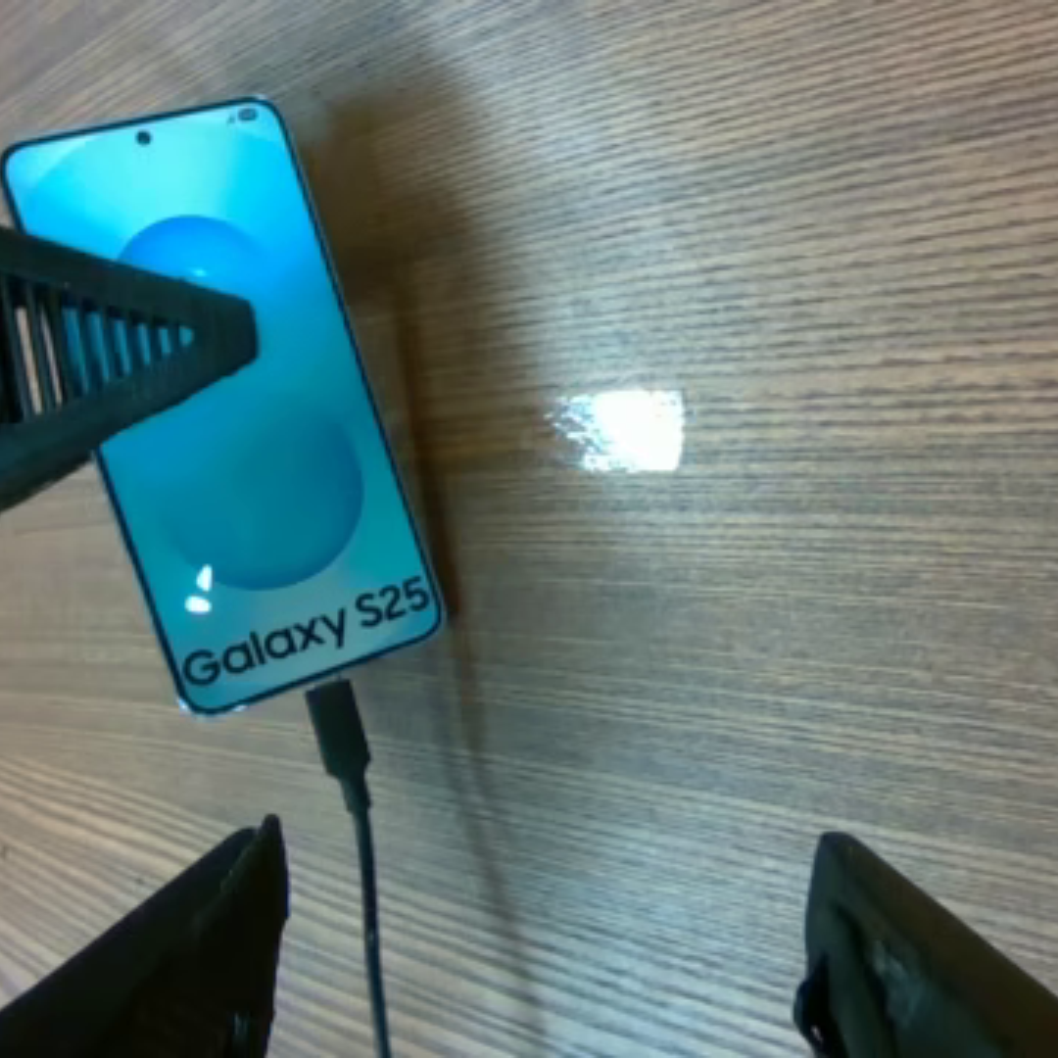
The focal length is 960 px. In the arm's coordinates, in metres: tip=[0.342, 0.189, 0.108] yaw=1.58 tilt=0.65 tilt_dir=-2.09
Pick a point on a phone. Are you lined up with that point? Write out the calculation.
Phone: pixel (251, 480)
Going straight down, the gripper lands at: (865, 642)
Error right in the picture ≈ -0.141 m
Error up in the picture ≈ 0.028 m
Picture right, in the arm's axes = (cos(yaw), sin(yaw)) = (cos(1.58), sin(1.58)) = (-0.009, 1.000)
Picture up, in the arm's axes = (-sin(yaw), cos(yaw)) = (-1.000, -0.009)
Move = error right · picture right + error up · picture up = -0.141 · (-0.009, 1.000) + 0.028 · (-1.000, -0.009) = (-0.027, -0.141) m
Goal = tip + move = (0.342, 0.189) + (-0.027, -0.141) = (0.315, 0.048) m
Length of the move = √((-0.027)² + (-0.141)²) = 0.144 m
Lined up (within 0.02 m)? 0.144 ≥ 0.02, so no
